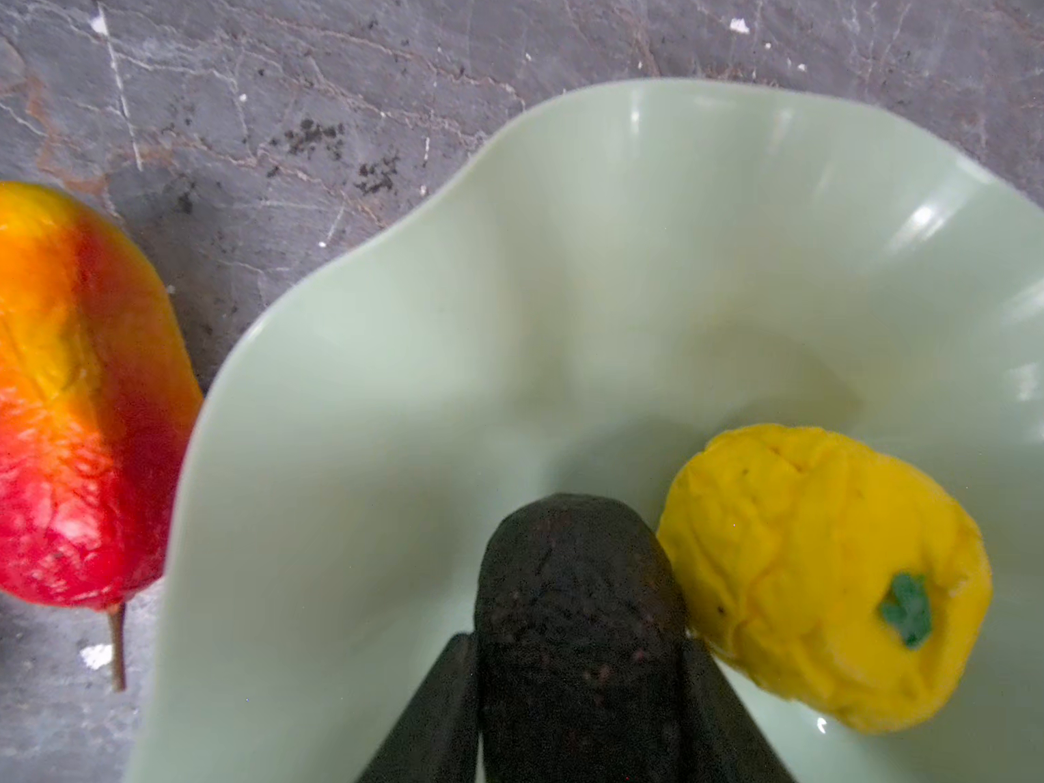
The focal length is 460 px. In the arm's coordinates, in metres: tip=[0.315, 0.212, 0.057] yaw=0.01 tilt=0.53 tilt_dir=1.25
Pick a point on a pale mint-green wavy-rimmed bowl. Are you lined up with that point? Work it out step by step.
Pale mint-green wavy-rimmed bowl: at (689, 260)
Spot straight below the gripper: (578, 656)
Error right in the picture ≈ 0.027 m
Error up in the picture ≈ 0.080 m
Picture right, in the arm's axes = (cos(yaw), sin(yaw)) = (cos(0.01), sin(0.01)) = (1.000, 0.010)
Picture up, in the arm's axes = (-sin(yaw), cos(yaw)) = (-0.010, 1.000)
Move = error right · picture right + error up · picture up = 0.027 · (1.000, 0.010) + 0.080 · (-0.010, 1.000) = (0.026, 0.080) m
New position = tip + move = (0.315, 0.212) + (0.026, 0.080) = (0.341, 0.292) m
Distance to move = √(0.026² + 0.080²) = 0.084 m
Lined up (within 0.02 m)? 0.084 ≥ 0.02, so no
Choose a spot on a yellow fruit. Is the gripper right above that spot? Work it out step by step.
Yellow fruit: at (803, 525)
Spot straight below the gripper: (578, 656)
Error right in the picture ≈ 0.046 m
Error up in the picture ≈ 0.025 m
Picture right, in the arm's axes = (cos(yaw), sin(yaw)) = (cos(0.01), sin(0.01)) = (1.000, 0.010)
Picture up, in the arm's axes = (-sin(yaw), cos(yaw)) = (-0.010, 1.000)
Move = error right · picture right + error up · picture up = 0.046 · (1.000, 0.010) + 0.025 · (-0.010, 1.000) = (0.046, 0.025) m
New position = tip + move = (0.315, 0.212) + (0.046, 0.025) = (0.361, 0.237) m
Distance to move = √(0.046² + 0.025²) = 0.052 m
Lined up (within 0.02 m)? 0.052 ≥ 0.02, so no
